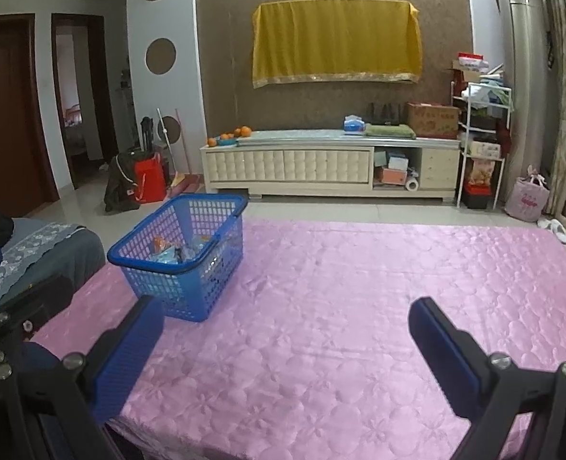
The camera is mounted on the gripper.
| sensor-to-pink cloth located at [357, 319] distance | 1.4 feet |
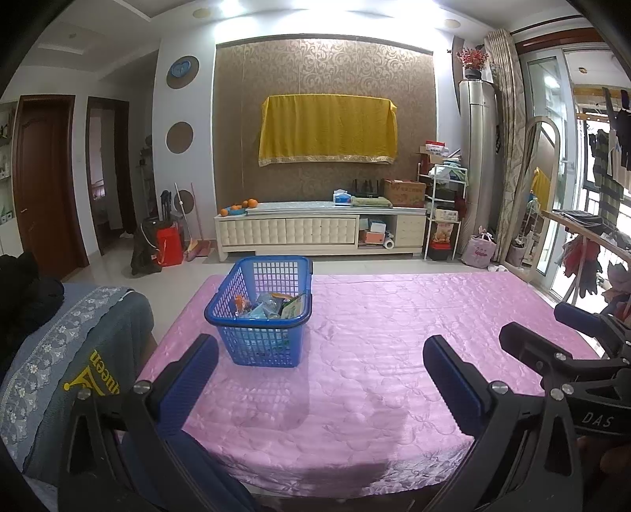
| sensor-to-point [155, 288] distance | 4.8 feet |
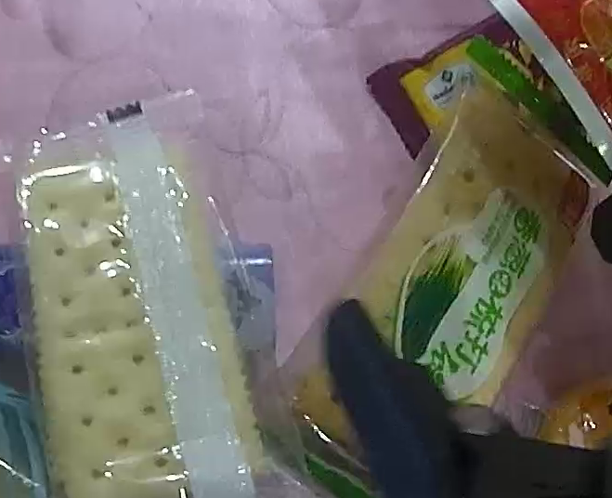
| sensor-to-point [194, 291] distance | 0.4 feet |
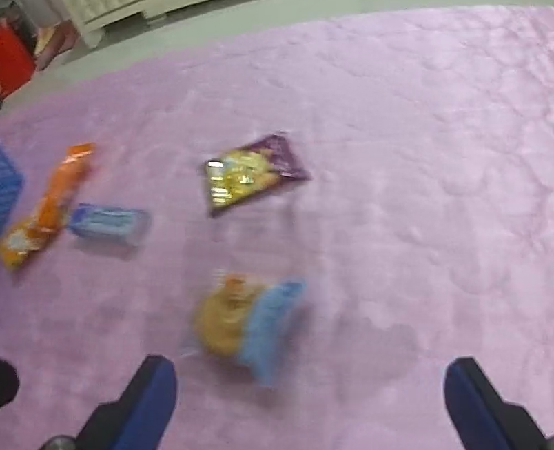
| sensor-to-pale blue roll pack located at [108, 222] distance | 1.0 feet |
